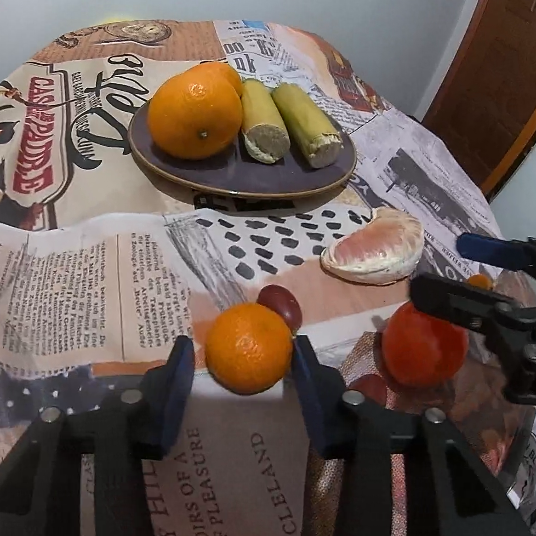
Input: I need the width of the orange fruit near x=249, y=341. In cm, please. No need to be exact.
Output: I'd estimate 4 centimeters.
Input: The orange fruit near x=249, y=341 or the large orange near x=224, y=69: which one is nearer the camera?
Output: The orange fruit is the nearer one.
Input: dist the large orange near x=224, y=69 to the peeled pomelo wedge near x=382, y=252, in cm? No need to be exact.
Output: 20 centimeters
